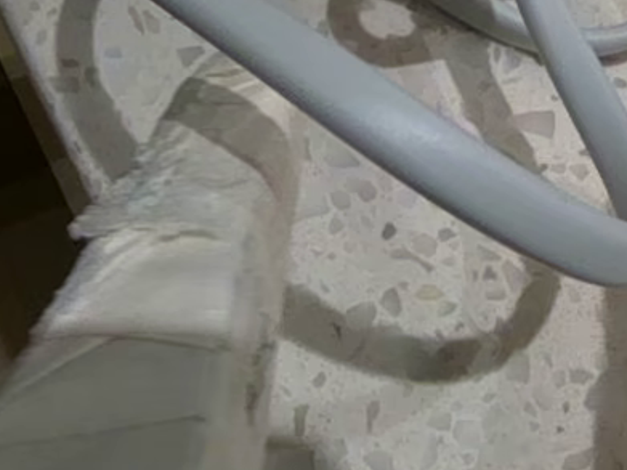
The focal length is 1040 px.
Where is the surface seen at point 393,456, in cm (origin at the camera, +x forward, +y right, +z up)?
(12.8, 1.0, -2.6)

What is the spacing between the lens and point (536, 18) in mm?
121

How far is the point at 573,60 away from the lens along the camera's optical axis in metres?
0.116

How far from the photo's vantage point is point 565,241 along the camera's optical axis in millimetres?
89

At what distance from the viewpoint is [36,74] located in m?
0.147

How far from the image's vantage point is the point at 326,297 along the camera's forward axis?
0.135m

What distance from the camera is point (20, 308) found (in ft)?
2.444

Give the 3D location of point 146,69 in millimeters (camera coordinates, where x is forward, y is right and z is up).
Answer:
(147, -23, 23)

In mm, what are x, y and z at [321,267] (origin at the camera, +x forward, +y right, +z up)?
(137, 1, -4)

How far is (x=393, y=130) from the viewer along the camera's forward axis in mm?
88

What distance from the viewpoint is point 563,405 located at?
131 mm

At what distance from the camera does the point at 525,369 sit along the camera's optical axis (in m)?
0.132
